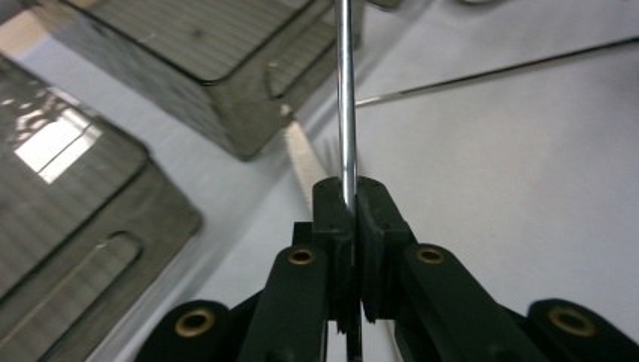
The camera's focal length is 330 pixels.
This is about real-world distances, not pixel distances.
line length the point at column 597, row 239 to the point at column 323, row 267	20 centimetres
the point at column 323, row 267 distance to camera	7 centimetres
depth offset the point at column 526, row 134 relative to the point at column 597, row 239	4 centimetres
